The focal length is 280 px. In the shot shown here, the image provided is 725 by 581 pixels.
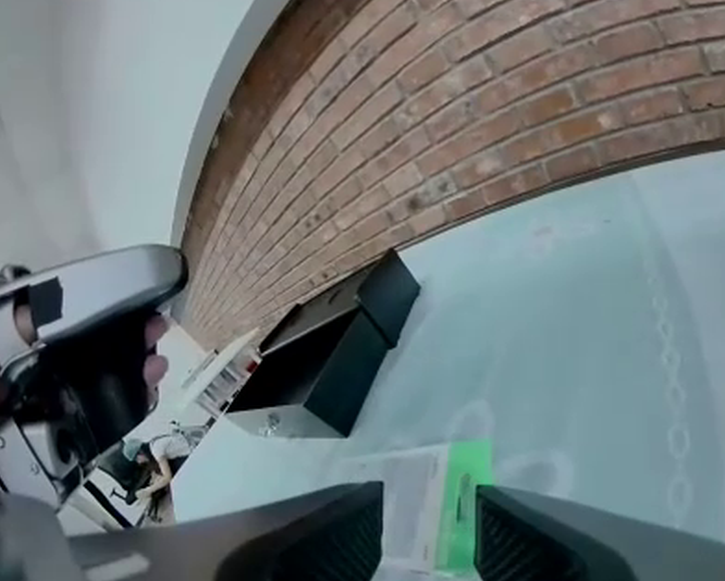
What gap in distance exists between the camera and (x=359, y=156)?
712 millimetres

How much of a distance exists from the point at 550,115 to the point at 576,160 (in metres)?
0.096

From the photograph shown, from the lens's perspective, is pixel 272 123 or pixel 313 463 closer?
pixel 313 463

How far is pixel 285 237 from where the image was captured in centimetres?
108.9

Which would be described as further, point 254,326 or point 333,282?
point 254,326

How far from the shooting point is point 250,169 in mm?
977

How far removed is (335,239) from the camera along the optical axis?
3.090ft

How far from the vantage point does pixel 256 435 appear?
1.242ft

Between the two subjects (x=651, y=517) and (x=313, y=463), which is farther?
(x=313, y=463)

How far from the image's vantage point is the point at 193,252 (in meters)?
1.719

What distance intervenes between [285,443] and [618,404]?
0.338 meters

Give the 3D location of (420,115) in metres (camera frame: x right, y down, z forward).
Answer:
(0.107, -0.380, 0.565)

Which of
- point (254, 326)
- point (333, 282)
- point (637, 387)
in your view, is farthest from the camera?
point (254, 326)

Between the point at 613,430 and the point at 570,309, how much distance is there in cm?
11.5

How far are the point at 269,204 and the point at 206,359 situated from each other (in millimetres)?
2793

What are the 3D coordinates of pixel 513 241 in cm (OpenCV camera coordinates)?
(20.8, -7.7, 36.0)

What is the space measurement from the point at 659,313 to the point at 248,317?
1.970m

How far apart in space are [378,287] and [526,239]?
213mm

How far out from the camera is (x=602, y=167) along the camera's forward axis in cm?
39.5

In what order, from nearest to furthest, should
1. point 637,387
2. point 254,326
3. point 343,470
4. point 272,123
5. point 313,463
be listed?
point 637,387 < point 343,470 < point 313,463 < point 272,123 < point 254,326

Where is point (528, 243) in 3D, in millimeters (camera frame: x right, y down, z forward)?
(212, -70, 327)

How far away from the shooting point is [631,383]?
0.338 ft

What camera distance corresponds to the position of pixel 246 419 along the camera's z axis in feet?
1.104
